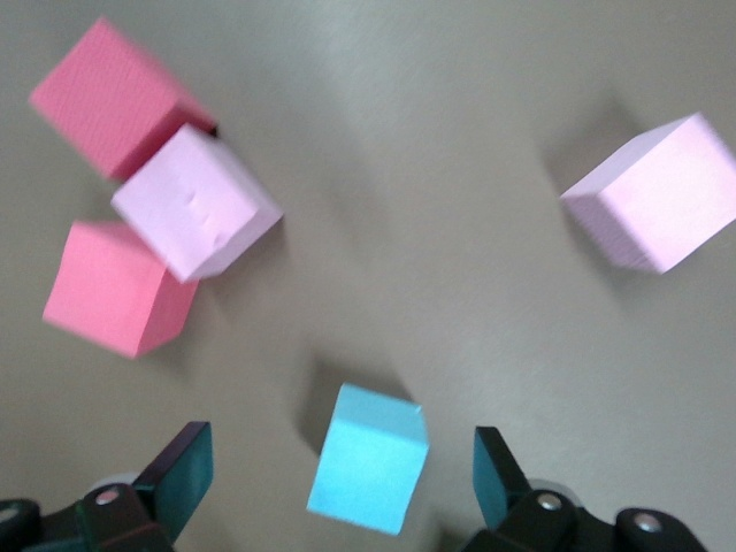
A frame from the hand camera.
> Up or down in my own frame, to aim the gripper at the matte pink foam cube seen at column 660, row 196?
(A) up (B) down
A
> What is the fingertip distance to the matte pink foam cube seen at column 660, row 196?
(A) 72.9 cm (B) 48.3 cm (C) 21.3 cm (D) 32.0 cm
C
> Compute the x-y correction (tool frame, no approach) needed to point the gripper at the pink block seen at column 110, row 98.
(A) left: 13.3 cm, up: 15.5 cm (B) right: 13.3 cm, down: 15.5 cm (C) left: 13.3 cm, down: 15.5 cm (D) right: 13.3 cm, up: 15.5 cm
A
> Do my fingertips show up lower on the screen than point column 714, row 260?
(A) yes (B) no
A
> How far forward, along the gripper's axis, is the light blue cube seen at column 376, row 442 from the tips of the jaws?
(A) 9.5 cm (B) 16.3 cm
A
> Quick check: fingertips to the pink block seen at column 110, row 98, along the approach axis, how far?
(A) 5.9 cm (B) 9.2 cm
B
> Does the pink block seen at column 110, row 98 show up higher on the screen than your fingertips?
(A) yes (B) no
A
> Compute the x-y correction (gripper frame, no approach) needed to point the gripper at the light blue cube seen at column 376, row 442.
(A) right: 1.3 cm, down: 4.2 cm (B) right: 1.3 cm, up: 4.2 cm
A
